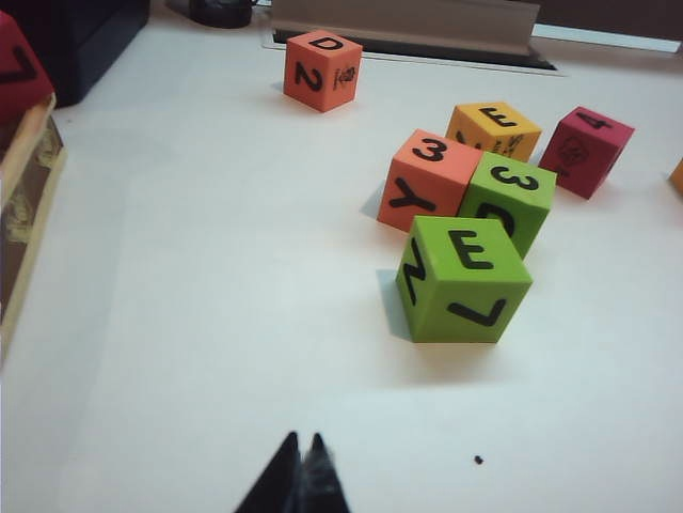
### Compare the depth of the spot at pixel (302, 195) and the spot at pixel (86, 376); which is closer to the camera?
The spot at pixel (86, 376).

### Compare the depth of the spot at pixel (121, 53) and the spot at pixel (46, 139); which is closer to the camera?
The spot at pixel (46, 139).

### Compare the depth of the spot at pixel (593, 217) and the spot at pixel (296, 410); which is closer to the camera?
The spot at pixel (296, 410).

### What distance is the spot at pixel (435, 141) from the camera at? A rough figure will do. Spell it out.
Thirty-four centimetres.

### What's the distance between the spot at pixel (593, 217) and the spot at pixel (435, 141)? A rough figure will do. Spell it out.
Fifteen centimetres.

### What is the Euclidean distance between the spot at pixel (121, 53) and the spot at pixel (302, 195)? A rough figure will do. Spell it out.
Twenty-eight centimetres.

